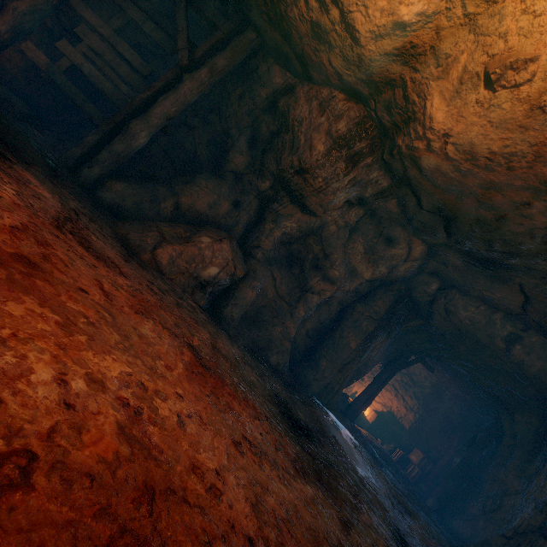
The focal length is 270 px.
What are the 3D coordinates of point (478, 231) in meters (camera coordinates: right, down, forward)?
(3.87, -0.80, 5.17)

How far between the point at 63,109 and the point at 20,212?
6.89 meters

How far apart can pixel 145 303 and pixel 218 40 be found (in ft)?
17.9

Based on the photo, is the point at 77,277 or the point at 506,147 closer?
the point at 77,277

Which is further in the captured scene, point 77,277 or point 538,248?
point 538,248

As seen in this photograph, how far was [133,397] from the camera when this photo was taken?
148 centimetres

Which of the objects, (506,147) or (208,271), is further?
(208,271)

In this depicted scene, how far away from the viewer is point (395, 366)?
12.0 metres

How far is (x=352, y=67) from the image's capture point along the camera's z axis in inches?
172

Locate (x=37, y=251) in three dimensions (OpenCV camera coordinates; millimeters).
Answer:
(-1627, -150, 1883)

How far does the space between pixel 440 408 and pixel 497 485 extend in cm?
658

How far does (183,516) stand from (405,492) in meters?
9.65

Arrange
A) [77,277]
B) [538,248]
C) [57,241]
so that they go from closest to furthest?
[77,277] → [57,241] → [538,248]

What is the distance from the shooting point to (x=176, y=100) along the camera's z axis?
16.6 feet

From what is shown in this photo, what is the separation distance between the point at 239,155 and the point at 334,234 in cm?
309

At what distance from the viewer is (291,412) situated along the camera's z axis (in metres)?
4.30

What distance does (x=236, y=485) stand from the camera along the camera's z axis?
157cm

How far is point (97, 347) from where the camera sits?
1.57m

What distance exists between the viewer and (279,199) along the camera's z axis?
6.68m

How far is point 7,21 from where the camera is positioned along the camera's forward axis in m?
5.25

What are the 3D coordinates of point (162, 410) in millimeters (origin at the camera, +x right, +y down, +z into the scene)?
(-638, 791, 1577)

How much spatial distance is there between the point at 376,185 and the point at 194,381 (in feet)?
18.5

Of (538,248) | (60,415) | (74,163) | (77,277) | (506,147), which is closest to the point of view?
(60,415)
